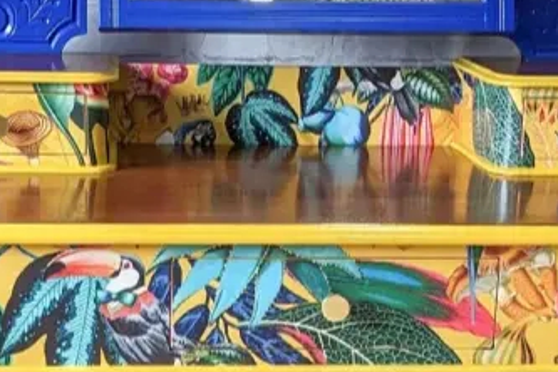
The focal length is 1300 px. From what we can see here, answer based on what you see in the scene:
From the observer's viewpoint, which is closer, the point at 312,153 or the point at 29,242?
the point at 29,242

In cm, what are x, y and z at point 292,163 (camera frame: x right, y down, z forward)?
(2, -3, 171)

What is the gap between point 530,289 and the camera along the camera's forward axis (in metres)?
1.35

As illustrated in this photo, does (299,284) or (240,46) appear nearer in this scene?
(299,284)

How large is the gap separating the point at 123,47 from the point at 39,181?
434mm

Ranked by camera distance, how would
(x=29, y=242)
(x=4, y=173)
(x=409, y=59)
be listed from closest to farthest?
(x=29, y=242) → (x=4, y=173) → (x=409, y=59)

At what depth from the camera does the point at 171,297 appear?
1.34 m

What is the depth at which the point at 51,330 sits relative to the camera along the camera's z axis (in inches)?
52.8

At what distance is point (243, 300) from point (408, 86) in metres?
0.60

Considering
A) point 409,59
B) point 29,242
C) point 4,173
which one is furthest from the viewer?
point 409,59

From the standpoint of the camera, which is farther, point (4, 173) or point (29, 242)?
point (4, 173)

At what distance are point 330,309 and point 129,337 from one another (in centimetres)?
21

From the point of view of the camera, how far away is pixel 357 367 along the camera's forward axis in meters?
1.37

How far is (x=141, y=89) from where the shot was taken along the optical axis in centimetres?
182

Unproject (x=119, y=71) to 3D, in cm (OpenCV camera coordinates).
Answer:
(-21, -15, 175)

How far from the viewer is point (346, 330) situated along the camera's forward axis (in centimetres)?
136

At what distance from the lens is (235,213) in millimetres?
1378

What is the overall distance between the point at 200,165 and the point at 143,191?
0.20m

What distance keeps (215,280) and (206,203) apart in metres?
0.12

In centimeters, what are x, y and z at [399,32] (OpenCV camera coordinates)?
(16, -21, 176)

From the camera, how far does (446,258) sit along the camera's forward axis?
53.0 inches

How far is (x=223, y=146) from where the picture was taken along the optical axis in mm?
1820

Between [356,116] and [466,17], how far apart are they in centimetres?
21
